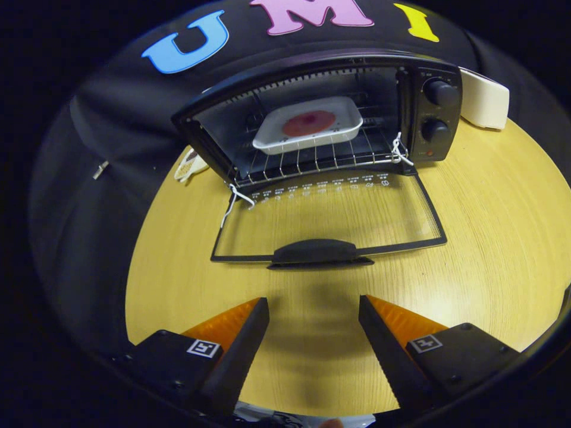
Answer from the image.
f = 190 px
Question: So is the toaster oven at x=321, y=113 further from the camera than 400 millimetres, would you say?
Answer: Nope

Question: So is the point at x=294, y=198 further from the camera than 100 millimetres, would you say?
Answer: Yep

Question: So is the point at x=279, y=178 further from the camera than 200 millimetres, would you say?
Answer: Yep

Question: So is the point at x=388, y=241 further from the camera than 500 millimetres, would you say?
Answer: Nope

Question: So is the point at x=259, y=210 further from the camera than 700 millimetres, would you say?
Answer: Nope

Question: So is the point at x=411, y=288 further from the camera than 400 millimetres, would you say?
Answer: Nope

